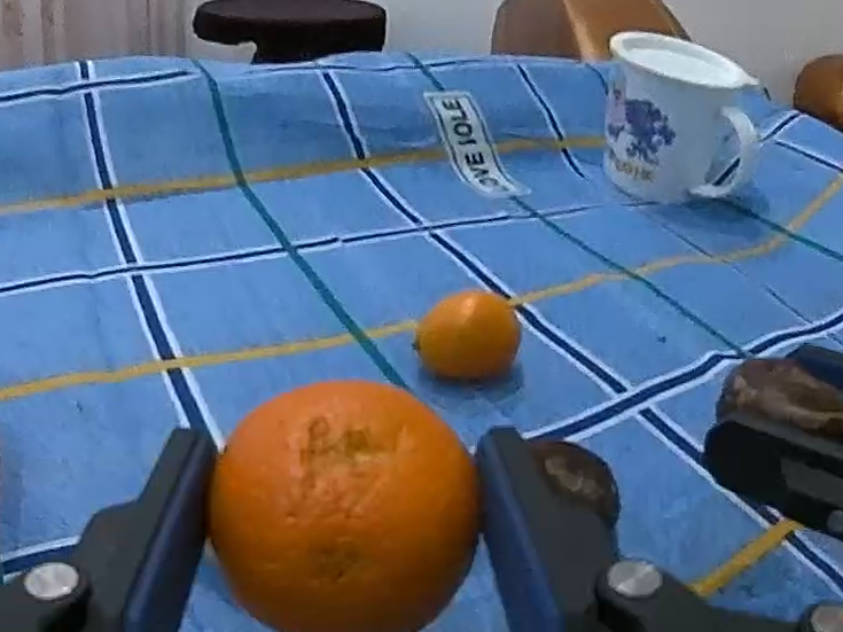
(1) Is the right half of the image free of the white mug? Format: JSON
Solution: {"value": "no"}
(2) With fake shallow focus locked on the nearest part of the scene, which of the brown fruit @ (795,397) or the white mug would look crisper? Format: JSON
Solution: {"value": "the brown fruit"}
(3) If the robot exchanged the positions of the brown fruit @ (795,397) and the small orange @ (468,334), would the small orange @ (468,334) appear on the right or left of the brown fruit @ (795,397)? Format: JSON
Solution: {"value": "right"}
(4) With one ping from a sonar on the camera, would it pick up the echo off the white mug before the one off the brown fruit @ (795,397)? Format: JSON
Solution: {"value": "no"}
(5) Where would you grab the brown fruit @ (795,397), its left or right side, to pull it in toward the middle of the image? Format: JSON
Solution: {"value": "left"}
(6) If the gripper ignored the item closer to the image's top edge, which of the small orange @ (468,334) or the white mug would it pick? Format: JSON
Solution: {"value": "the small orange"}
